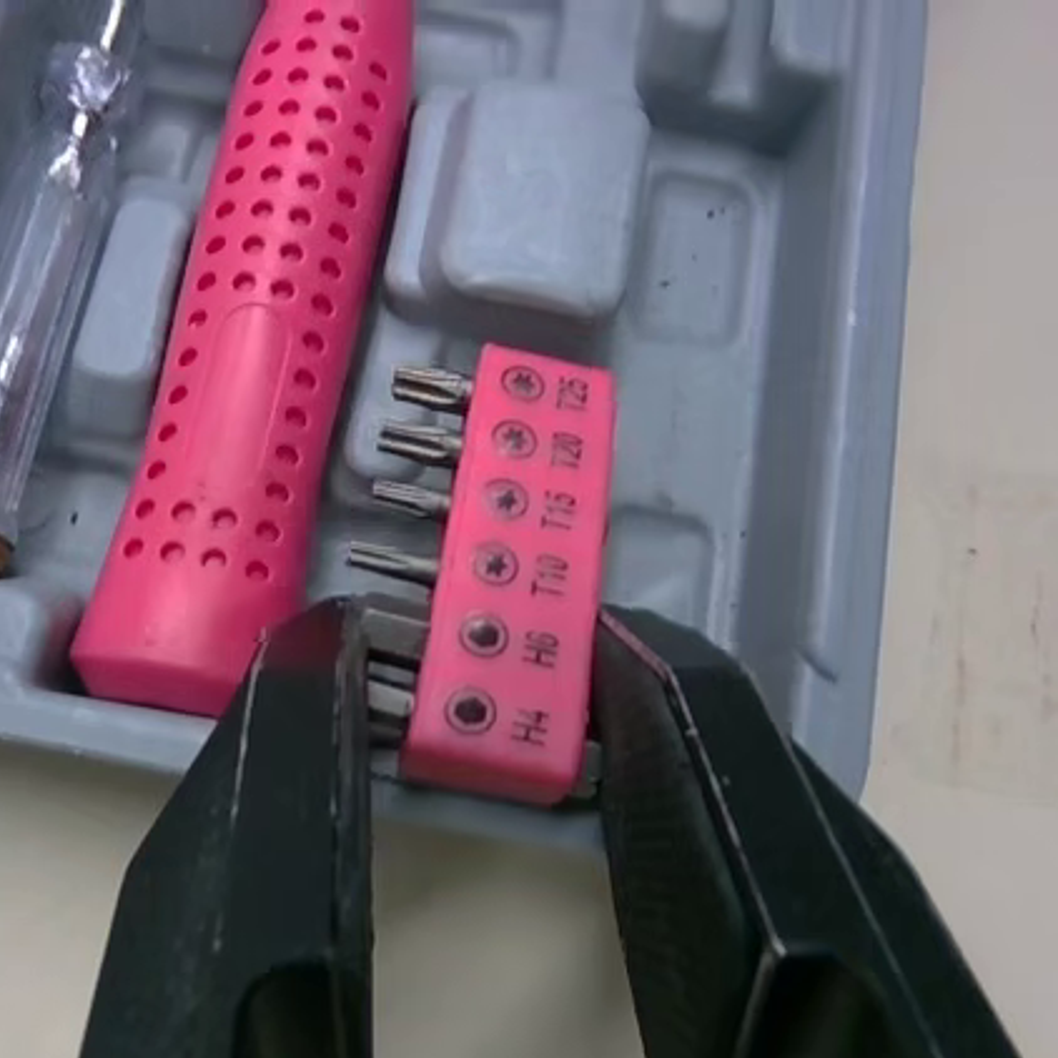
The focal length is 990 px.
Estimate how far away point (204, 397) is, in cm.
10.8
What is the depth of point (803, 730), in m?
0.10
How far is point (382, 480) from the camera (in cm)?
11.3
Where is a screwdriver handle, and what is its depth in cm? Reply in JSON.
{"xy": [206, 565], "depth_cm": 10.3}
